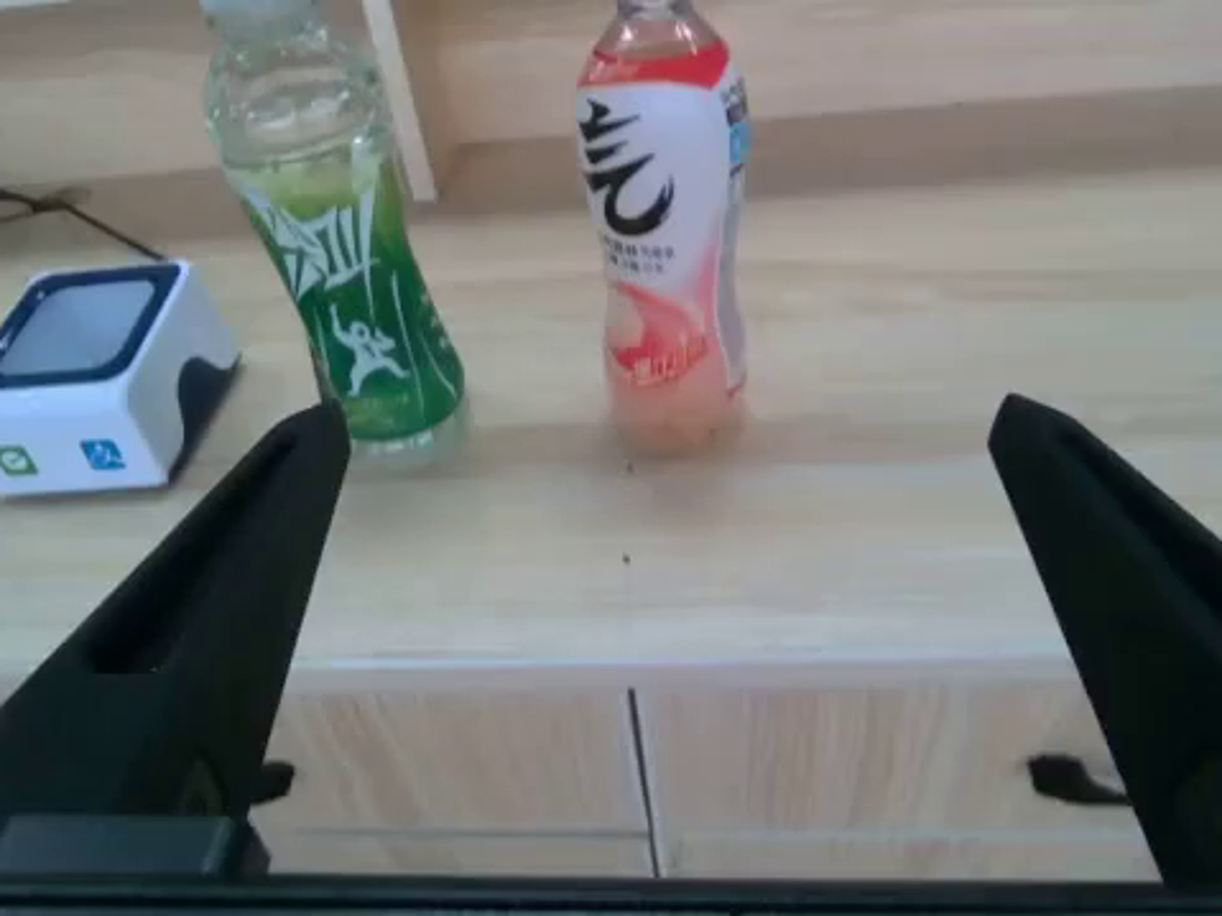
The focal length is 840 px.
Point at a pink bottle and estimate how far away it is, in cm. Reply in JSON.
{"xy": [664, 243], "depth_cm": 31.5}
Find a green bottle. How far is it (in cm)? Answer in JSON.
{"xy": [332, 256], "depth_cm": 32.8}
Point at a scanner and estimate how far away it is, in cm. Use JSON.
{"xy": [77, 378], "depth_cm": 39.1}
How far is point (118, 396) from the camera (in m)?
0.383
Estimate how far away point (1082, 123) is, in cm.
60.0
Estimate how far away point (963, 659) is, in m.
0.310
